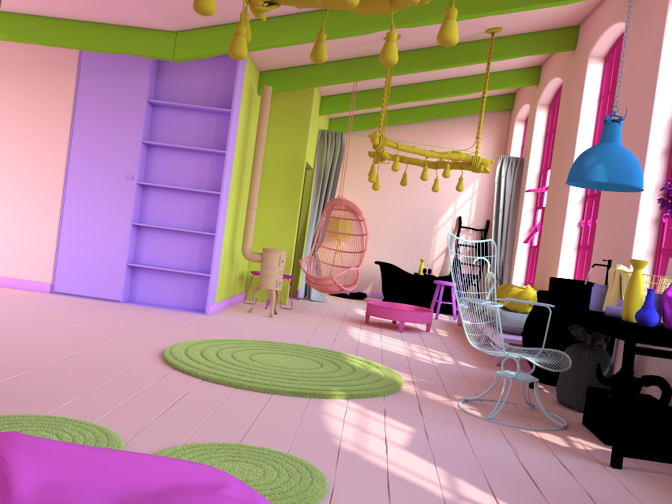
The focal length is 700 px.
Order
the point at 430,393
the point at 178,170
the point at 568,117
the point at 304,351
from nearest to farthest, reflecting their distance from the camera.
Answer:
the point at 430,393, the point at 304,351, the point at 178,170, the point at 568,117

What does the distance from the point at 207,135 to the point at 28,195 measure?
85.0 inches

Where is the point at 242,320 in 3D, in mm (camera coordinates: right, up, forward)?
(-1067, -776, 7946)

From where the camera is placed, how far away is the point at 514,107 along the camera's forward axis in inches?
505

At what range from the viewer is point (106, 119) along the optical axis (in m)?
7.97

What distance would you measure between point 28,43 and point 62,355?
15.3 ft

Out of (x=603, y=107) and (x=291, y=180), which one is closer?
(x=603, y=107)

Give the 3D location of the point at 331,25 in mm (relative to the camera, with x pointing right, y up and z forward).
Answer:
(-48, 2266, 7022)

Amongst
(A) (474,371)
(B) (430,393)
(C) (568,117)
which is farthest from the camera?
(C) (568,117)

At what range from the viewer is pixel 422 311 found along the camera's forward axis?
9.45 meters

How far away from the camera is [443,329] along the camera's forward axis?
9.66m

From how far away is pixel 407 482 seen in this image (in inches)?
129

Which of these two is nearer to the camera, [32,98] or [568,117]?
[32,98]

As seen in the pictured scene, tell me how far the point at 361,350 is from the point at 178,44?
3600 mm

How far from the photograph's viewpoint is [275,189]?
33.1ft

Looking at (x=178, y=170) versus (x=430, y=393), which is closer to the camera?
(x=430, y=393)

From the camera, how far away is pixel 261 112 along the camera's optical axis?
28.3 feet

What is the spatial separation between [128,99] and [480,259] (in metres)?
7.25

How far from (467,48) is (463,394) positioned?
5.12 metres

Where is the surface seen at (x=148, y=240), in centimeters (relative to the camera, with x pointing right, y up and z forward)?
(-220, 13, 822)

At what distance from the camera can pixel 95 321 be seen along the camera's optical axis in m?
6.60

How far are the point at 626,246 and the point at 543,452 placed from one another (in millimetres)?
2713

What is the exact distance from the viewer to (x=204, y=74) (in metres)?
8.15
